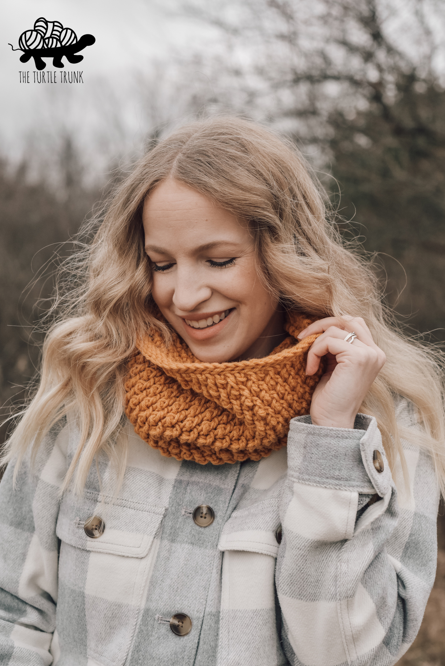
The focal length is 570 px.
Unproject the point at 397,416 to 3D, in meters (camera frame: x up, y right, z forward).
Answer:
(-0.28, 0.58, 1.88)

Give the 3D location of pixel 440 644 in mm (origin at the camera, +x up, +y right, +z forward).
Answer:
(-1769, 1236, 3206)

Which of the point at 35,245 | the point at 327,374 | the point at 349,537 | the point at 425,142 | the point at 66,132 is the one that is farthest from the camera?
the point at 66,132

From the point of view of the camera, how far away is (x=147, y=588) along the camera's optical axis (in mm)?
1583

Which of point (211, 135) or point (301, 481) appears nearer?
point (301, 481)

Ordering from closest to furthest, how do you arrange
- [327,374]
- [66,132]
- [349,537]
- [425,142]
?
[349,537], [327,374], [425,142], [66,132]

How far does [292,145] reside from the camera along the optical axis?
2096mm

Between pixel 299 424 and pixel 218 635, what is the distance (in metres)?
0.60

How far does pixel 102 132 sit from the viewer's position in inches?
573

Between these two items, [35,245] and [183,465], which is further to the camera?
[35,245]

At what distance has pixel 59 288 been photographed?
518 cm

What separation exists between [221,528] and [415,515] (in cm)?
57

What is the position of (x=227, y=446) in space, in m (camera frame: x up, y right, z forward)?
(-0.33, 0.01, 1.63)

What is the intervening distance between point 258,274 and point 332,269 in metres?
0.29

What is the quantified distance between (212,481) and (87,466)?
38 centimetres

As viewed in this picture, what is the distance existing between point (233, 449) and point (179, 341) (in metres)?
0.43

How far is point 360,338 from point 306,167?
78cm

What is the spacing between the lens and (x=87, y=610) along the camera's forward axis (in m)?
1.61

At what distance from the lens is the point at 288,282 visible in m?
1.73

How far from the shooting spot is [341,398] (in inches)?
61.6

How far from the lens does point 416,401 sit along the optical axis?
1918mm

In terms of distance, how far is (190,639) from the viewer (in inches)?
59.7

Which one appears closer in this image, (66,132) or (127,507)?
(127,507)
